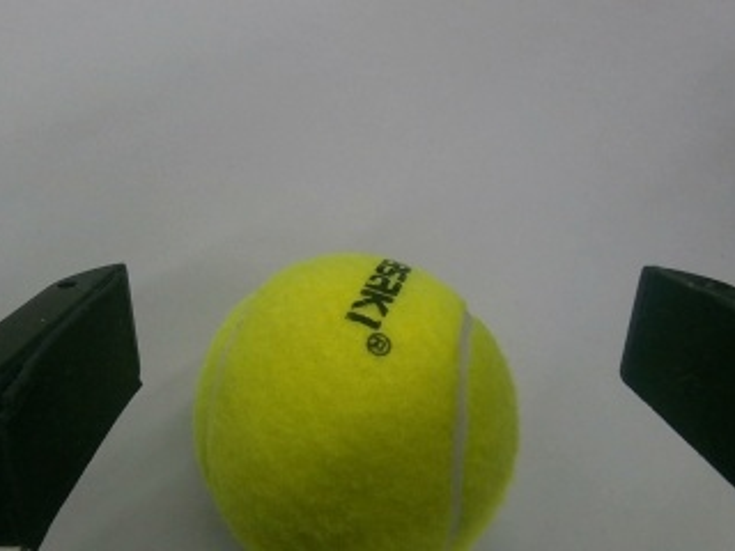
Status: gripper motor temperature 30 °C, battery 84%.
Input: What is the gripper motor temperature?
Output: The gripper motor temperature is 30 °C.
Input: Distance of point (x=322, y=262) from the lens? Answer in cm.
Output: 9.7
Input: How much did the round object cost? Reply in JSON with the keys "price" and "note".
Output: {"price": null, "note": "The photo can't show what it cost."}
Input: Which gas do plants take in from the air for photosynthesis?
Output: Carbon dioxide
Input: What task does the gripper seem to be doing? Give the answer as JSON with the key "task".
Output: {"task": "reaching to grasp a tennis ball"}
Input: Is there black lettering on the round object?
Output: Yes, there is.
